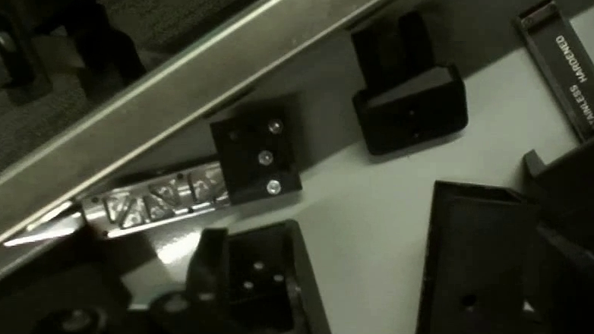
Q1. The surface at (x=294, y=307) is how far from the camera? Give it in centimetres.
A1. Close to 19.6 cm.

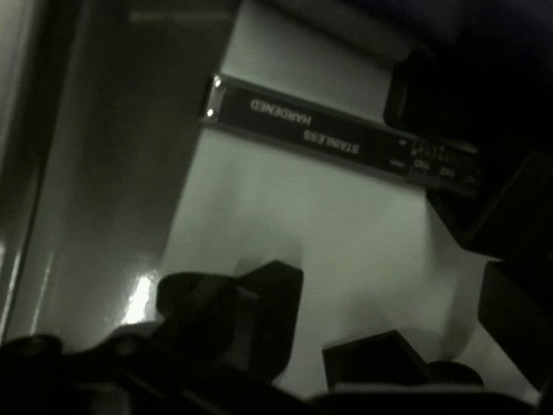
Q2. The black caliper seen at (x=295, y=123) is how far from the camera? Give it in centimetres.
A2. Close to 15.3 cm.

